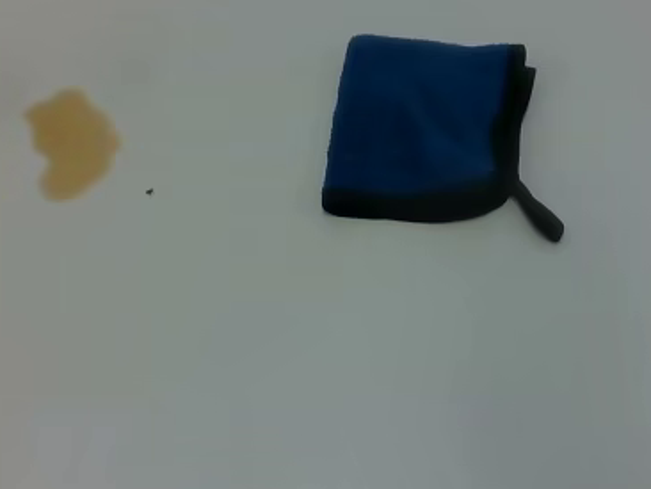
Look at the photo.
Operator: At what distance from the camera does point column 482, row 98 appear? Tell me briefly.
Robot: 0.608m, roughly.
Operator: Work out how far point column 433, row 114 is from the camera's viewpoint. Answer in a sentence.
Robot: The camera is 0.604m from point column 433, row 114.
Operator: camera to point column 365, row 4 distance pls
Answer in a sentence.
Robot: The camera is 0.673m from point column 365, row 4.
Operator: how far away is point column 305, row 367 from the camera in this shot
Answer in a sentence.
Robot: That's 0.531m.
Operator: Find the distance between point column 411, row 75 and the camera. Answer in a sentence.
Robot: It's roughly 0.620m from the lens.
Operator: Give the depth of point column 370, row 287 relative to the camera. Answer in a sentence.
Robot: The depth is 0.556m.
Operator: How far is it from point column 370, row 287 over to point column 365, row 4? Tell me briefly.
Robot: Just about 0.206m.
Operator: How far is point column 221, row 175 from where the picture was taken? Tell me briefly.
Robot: Approximately 0.602m.
